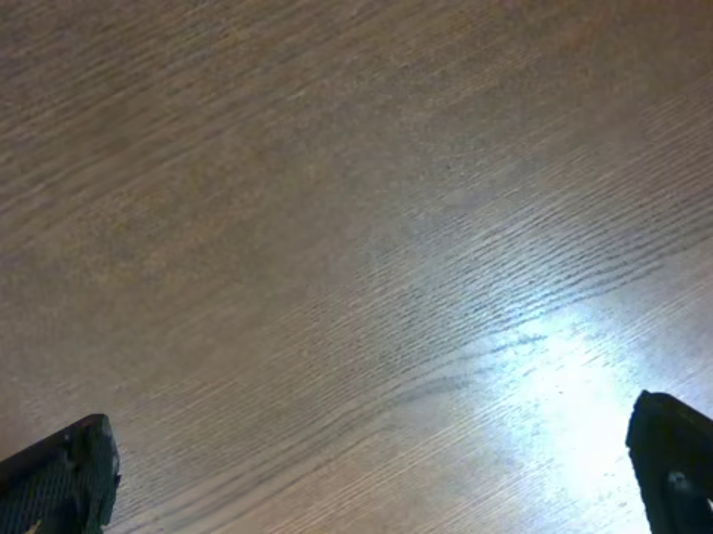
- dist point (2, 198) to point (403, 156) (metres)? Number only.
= 0.171
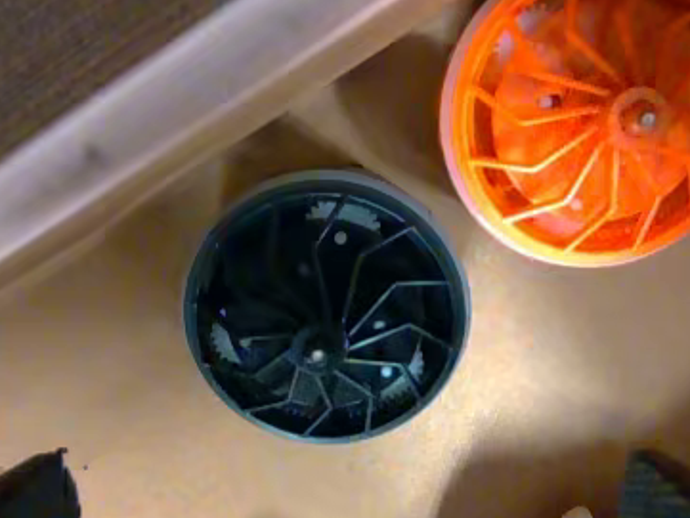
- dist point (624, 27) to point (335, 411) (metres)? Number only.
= 0.080
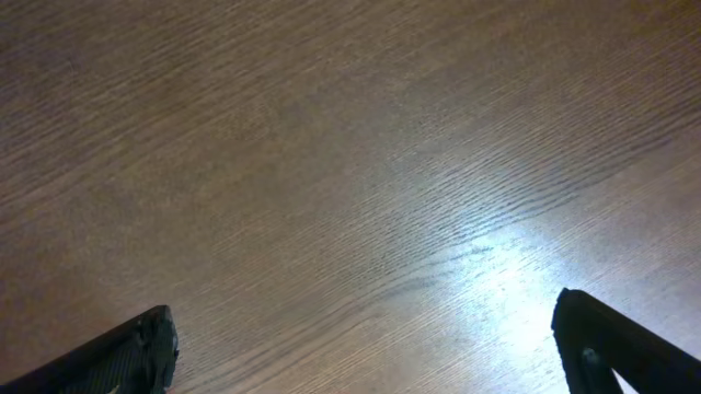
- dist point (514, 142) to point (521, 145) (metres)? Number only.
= 0.006
